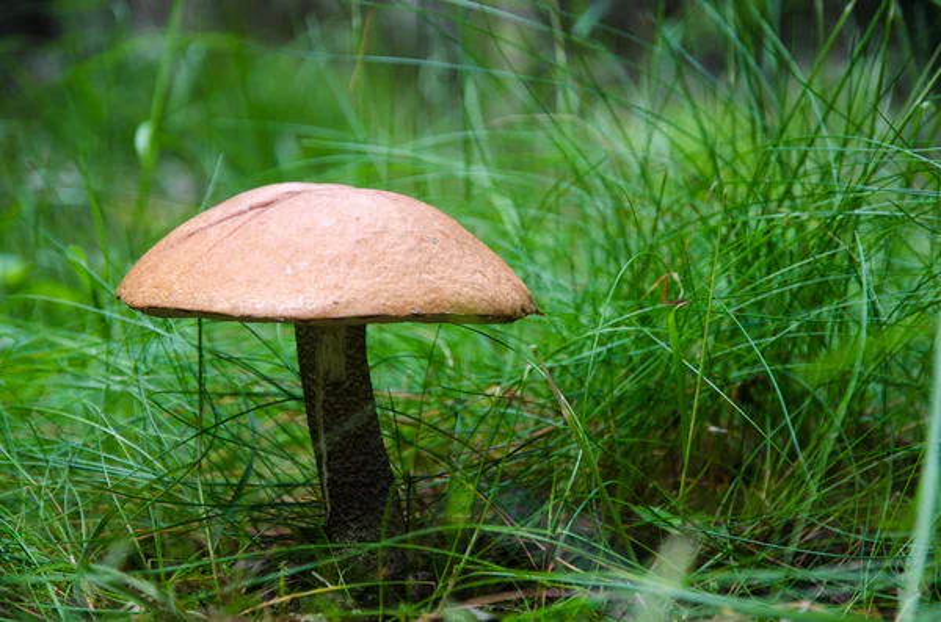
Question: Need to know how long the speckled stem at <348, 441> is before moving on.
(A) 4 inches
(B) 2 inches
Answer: (A)

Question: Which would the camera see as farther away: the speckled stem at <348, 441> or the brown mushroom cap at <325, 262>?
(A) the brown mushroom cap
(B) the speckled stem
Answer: (B)

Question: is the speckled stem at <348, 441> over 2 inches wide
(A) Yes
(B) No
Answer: (B)

